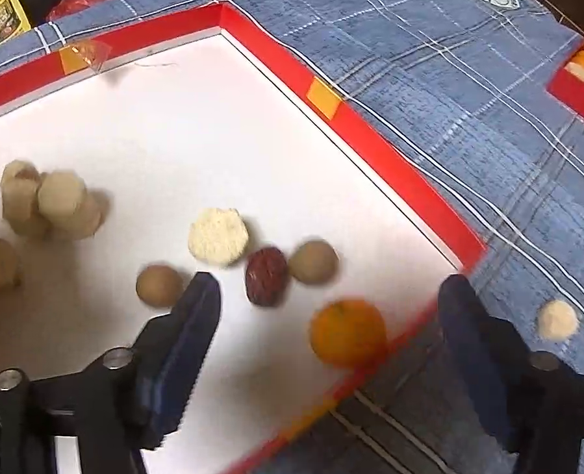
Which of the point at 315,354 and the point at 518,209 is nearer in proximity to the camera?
the point at 315,354

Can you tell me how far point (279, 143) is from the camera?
0.784 ft

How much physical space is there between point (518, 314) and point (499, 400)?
16.7 centimetres

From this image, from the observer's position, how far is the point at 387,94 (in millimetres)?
283

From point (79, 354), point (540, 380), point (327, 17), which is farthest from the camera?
point (327, 17)

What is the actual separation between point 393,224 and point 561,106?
0.905ft

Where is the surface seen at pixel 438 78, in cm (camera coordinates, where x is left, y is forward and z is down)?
(-12.6, 31.0, -13.5)

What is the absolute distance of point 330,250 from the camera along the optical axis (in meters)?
0.188

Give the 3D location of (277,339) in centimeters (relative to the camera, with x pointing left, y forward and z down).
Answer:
(0.7, 18.0, 4.7)

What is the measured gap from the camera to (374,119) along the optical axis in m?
0.271

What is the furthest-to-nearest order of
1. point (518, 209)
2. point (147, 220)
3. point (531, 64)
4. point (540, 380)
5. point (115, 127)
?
point (531, 64), point (518, 209), point (115, 127), point (147, 220), point (540, 380)

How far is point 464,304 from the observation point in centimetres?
9.3

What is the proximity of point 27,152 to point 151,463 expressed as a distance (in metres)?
0.187

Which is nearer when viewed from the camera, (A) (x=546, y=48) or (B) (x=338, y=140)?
(B) (x=338, y=140)

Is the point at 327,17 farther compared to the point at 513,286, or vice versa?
the point at 327,17

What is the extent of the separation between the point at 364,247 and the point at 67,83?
0.227 m

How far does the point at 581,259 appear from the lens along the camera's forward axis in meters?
0.232

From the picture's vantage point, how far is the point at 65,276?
0.572 feet

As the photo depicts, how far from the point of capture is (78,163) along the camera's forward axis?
207 mm

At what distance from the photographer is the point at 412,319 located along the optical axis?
0.195 metres

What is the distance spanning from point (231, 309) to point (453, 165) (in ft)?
0.594

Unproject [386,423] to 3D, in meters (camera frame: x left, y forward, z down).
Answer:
(-0.042, 0.169, 0.088)

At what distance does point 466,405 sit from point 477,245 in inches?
3.33
